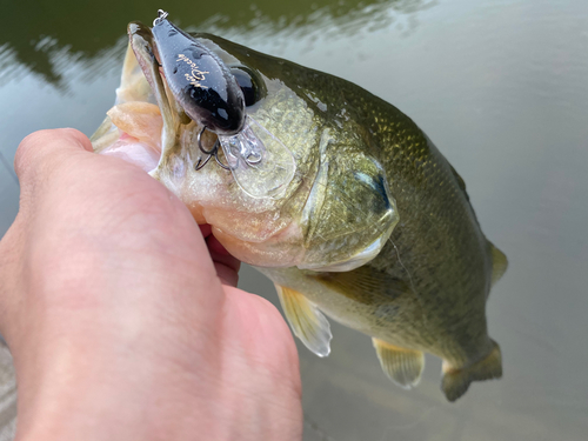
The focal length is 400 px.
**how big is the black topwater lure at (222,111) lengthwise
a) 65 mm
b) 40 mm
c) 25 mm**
a)

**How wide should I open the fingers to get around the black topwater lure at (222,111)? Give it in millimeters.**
18 mm.

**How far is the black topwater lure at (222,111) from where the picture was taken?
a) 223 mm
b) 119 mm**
b)

